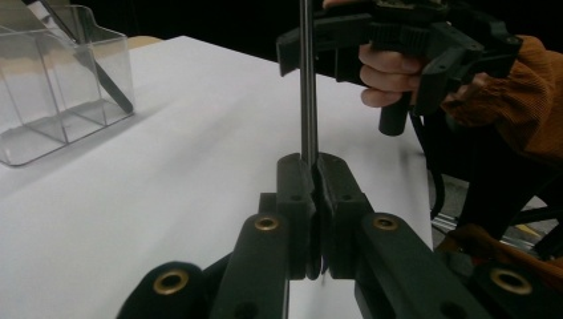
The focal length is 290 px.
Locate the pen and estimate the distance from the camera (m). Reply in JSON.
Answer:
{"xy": [306, 80], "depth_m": 0.109}

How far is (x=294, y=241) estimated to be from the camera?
77mm

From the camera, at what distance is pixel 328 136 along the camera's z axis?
364 mm

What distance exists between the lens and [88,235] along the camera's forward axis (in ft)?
0.627

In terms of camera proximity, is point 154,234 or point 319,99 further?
point 319,99

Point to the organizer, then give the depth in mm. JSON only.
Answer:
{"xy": [53, 80], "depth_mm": 228}

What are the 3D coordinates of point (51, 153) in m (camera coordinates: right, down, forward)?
(-0.200, -0.005, 0.248)

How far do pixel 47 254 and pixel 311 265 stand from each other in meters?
0.182

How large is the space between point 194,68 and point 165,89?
9.7 centimetres

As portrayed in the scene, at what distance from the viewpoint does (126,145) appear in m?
0.276

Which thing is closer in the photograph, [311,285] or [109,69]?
[311,285]

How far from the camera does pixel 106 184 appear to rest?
0.232 metres

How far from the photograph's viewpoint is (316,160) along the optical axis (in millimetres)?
103

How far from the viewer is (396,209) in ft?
0.890

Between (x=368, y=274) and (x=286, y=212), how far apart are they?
0.025 metres

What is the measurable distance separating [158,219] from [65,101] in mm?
136

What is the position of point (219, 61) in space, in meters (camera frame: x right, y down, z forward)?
(-0.109, -0.174, 0.512)

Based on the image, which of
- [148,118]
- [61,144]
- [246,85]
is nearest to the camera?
[61,144]

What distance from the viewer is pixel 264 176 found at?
27.7 centimetres
